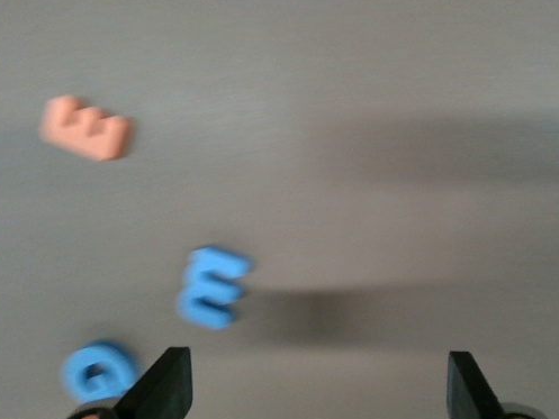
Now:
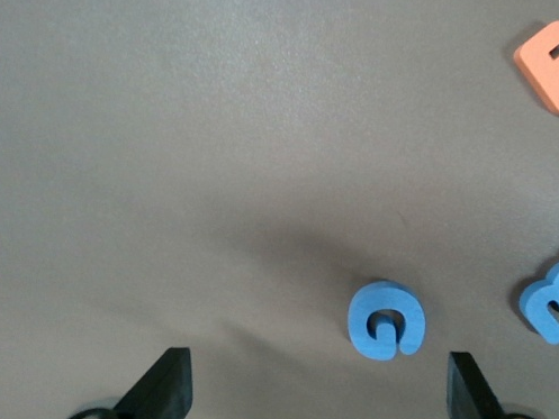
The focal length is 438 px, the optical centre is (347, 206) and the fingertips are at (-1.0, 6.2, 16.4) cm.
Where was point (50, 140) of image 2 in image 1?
out of view
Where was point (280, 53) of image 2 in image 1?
out of view
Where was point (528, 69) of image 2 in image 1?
[53, 143]
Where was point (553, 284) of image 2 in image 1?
[193, 285]
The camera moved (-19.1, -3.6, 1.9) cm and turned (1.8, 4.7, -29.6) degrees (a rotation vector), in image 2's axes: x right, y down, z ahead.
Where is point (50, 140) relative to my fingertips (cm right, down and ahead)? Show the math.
Match in image 1: out of view, so can't triangulate
Depth ≈ 17.5 cm
Right of the camera ≈ -12.1 cm
Down from the camera ≈ -2.7 cm
From the fingertips = (right, down, depth) - fingertips = (-12.1, -2.7, 17.5) - (-1.0, 6.2, 16.4) = (-11.1, -8.9, 1.1) cm
Between the fingers? no
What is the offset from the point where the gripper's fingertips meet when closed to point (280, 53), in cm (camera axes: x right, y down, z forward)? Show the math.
Match in image 1: out of view, so can't triangulate
Depth ≈ 17.1 cm
Right of the camera = (x - centre x) × depth / focal length = (280 - 347) × 17.1 / 438 = -2.6 cm
Down from the camera = (y - centre y) × depth / focal length = (53 - 206) × 17.1 / 438 = -6.0 cm
From the fingertips = (right, down, depth) - fingertips = (-2.6, -6.0, 17.1) - (-1.0, 6.2, 16.4) = (-1.6, -12.2, 0.7) cm
Between the fingers? no
